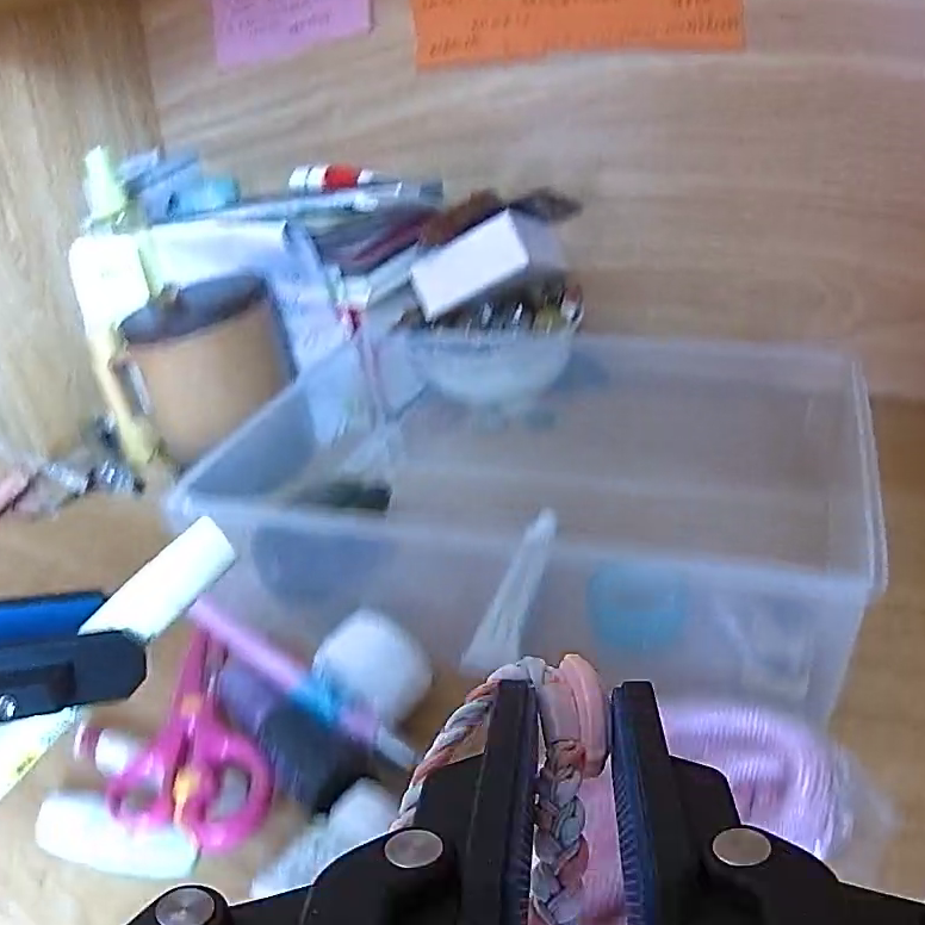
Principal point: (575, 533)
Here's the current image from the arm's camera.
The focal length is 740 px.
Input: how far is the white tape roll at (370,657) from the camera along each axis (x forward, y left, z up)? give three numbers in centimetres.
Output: (24.3, 6.6, -4.5)
